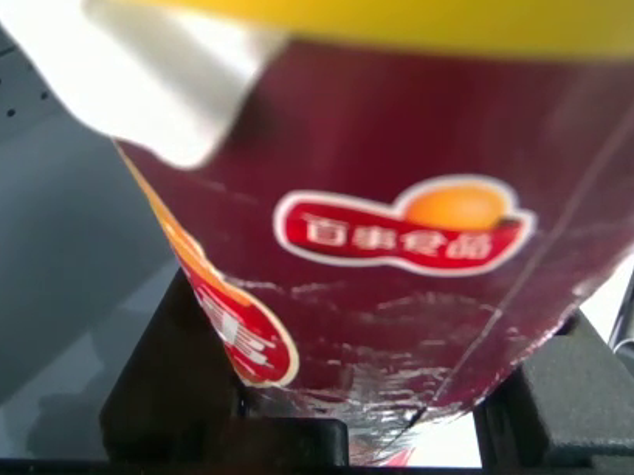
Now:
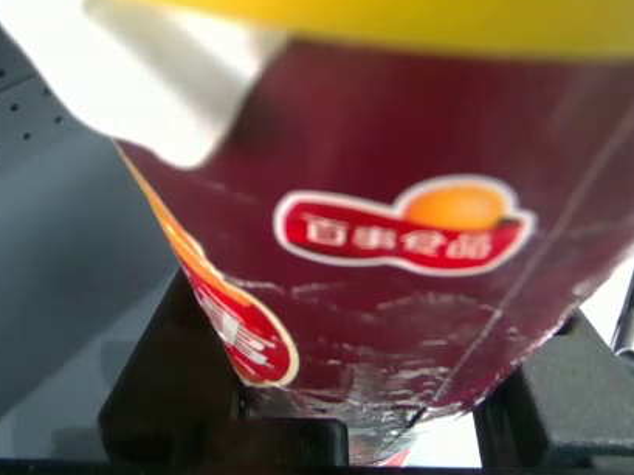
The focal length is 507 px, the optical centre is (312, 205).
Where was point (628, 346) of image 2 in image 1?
[631, 337]
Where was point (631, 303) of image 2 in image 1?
out of view
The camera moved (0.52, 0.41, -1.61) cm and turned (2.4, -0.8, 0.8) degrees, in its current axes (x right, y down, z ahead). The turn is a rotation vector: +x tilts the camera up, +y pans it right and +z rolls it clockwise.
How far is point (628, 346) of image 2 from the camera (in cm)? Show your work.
Match in image 1: (631, 337)
Lens distortion: small
Corrected for the turn = (631, 337) rotated by (-2.4, 0.8, -0.8) degrees = (647, 357)
Parallax in x = 647 - 628 = 19 px
Pixels from centre = 647 - 312 = 335 px
Depth = (focal length * move right - pixels from centre * move ahead) / parallax = (507 * 0.52 - 335 * (-1.61)) / 19 = (263.64 - (-539.35)) / 19 = 802.99 / 19 = 42.3 cm
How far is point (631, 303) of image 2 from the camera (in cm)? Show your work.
Match in image 1: out of view, so can't triangulate
Depth ~ 46.7 cm
